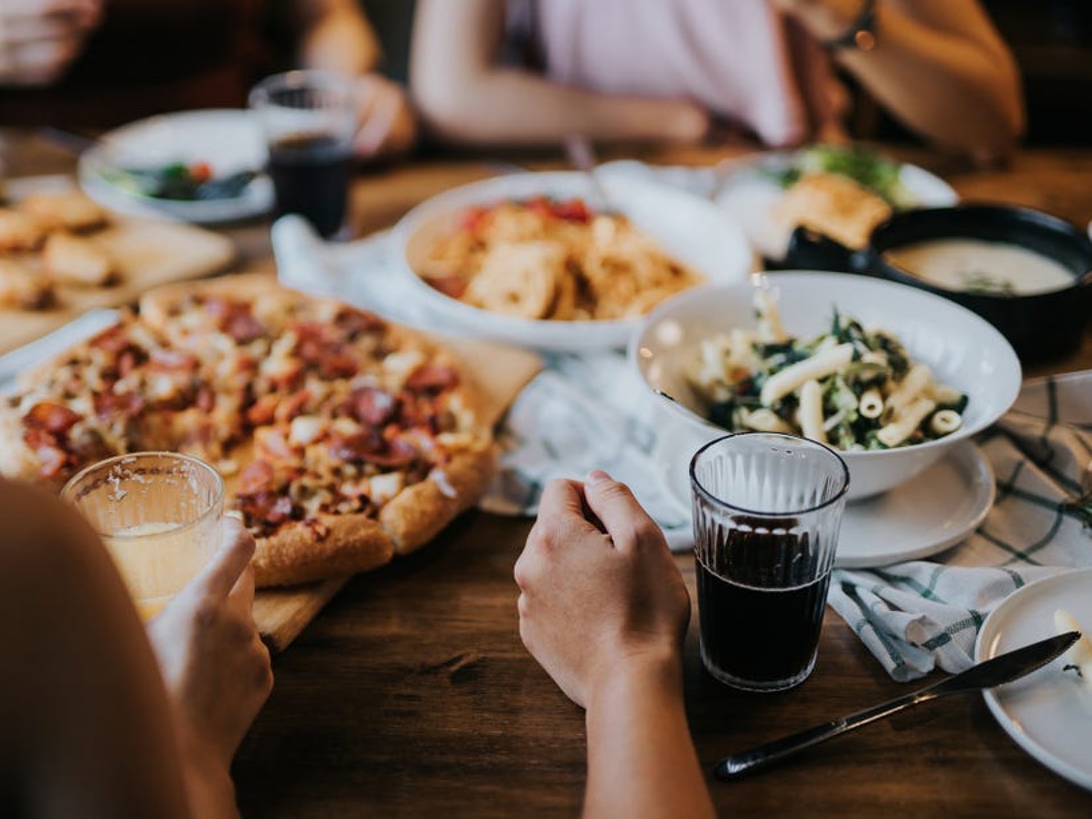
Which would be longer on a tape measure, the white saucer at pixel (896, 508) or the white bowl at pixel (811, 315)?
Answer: It's the white bowl.
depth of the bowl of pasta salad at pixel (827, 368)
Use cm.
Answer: The camera is 94.4 centimetres from the bowl of pasta salad at pixel (827, 368).
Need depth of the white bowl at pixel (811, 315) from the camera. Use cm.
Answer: The white bowl at pixel (811, 315) sits about 104.9 centimetres away.
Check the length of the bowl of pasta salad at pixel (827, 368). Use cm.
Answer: It's about 22.6 centimetres long.
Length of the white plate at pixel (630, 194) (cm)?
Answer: close to 25.7 centimetres
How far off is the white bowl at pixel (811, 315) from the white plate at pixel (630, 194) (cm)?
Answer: Just about 30.8 centimetres.
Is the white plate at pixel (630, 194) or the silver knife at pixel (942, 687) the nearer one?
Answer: The silver knife is nearer the lens.
